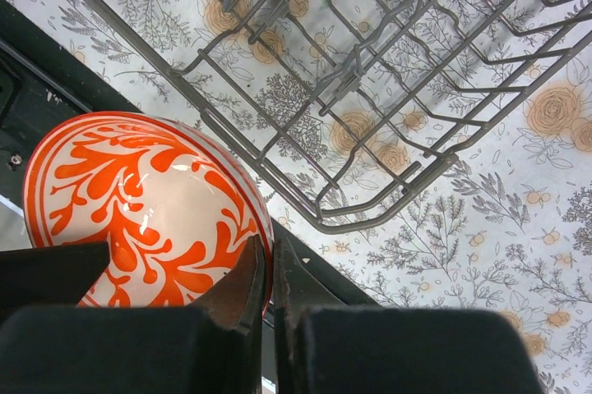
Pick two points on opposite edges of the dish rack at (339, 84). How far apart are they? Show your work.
Physical span ≈ 17.3 cm
Edges: (351, 21), (351, 231)
Span in pixels = 231 - 21 = 210 px
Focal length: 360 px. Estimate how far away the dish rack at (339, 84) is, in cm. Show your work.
Depth = focal length · physical span / span in pixels = 360 · 17.3 / 210 = 29.7 cm
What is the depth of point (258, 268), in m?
0.105
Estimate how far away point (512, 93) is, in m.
0.301
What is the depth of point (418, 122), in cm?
31.3
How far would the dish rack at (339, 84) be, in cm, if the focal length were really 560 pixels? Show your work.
Depth = focal length · physical span / span in pixels = 560 · 17.3 / 210 = 46.1 cm
